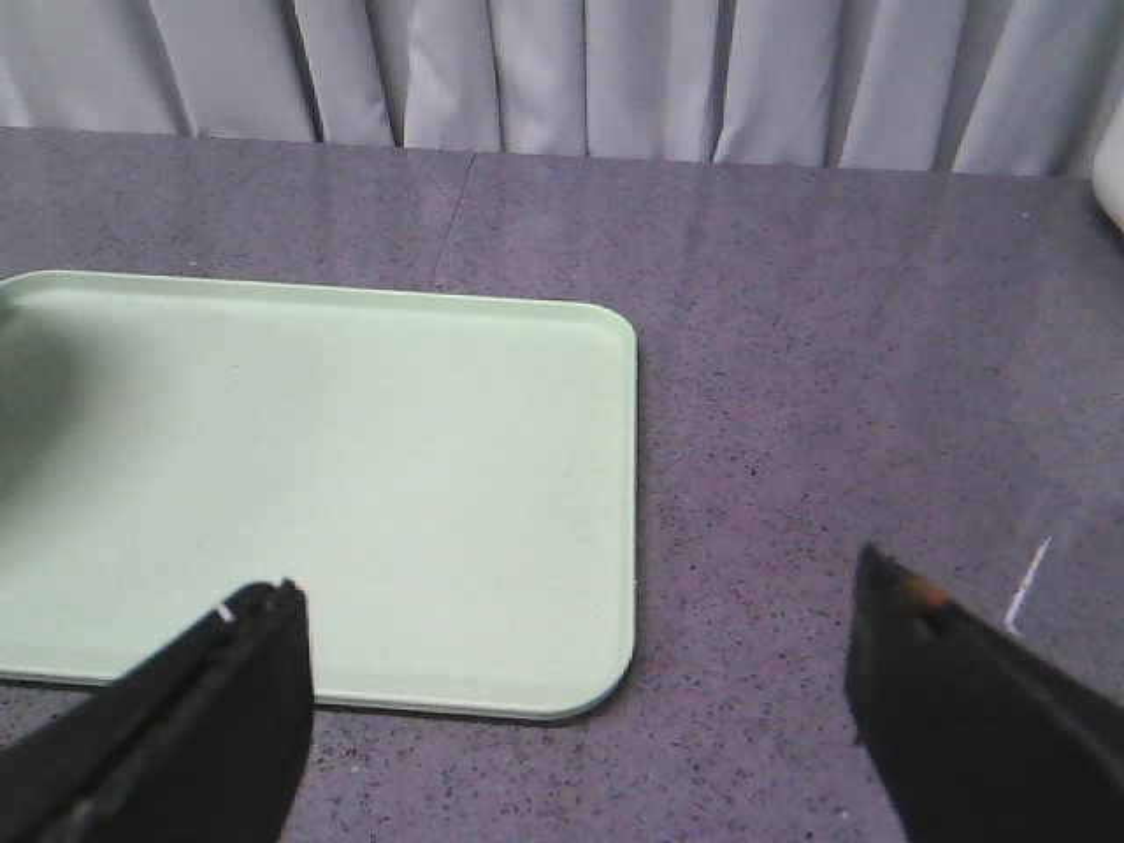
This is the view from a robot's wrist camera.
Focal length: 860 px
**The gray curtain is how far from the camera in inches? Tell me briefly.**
About 25.5 inches from the camera.

